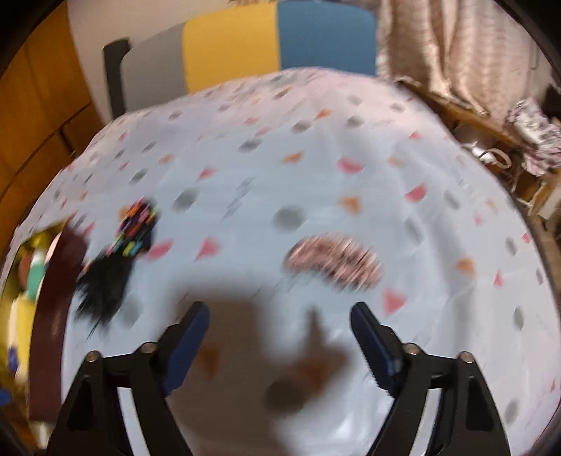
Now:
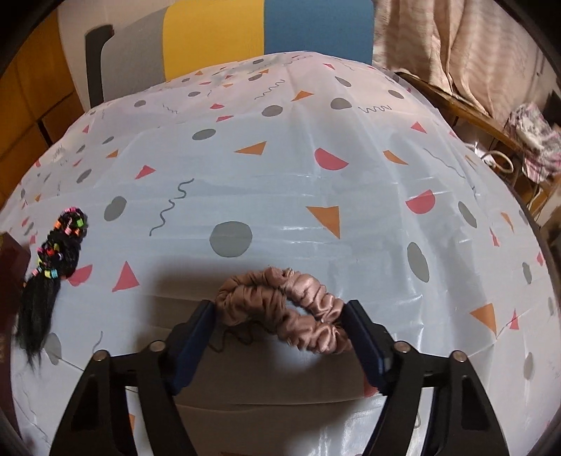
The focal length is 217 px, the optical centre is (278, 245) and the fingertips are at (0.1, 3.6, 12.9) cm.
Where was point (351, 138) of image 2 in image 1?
[364, 148]
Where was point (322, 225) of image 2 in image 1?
[348, 208]
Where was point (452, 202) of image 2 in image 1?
[439, 192]
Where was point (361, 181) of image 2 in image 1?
[373, 180]
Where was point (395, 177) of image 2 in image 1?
[397, 176]
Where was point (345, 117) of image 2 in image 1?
[359, 132]
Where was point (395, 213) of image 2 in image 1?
[397, 200]
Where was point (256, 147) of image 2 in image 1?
[295, 155]
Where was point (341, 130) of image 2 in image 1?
[357, 142]
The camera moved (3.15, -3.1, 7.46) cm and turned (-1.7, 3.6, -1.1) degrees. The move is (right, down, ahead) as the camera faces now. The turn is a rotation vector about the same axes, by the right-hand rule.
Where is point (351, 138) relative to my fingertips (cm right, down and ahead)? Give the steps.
Match in image 1: (364, 148)
Lens distortion: too large to triangulate
Estimated depth ~ 19.7 cm
Right of the camera ~ 7.5 cm
Down from the camera ~ -11.1 cm
From the fingertips = (right, down, depth) - fingertips = (7.5, -11.1, 19.7) - (0.1, 3.6, 12.9) = (7.4, -14.7, 6.8) cm
Between the fingers? no
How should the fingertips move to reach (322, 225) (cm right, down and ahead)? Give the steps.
Match in image 1: (348, 208)
Lens distortion: small
With the camera's turn undone = (348, 208) rotated by (1.7, -3.6, 1.1) degrees = (334, 203)
Disparity in y = 203 - 225 = -22 px
Pixels from centre = 203 - 245 = -42 px
Depth = (focal length * move down - pixels from centre * move ahead) / disparity = (217 * (-3.1) - (-42) * 7.46) / (-22) = (-672.7 - (-313.32)) / (-22) = -359.38 / (-22) = 16.3 cm
Right of the camera = (x - centre x) * depth / focal length = (322 - 278) * 16.3 / 217 = 3.3 cm
Down from the camera = (y - centre y) * depth / focal length = (225 - 245) * 16.3 / 217 = -1.5 cm
From the fingertips = (right, down, depth) - fingertips = (3.3, -1.5, 16.3) - (0.1, 3.6, 12.9) = (3.2, -5.1, 3.4) cm
Between the fingers? no
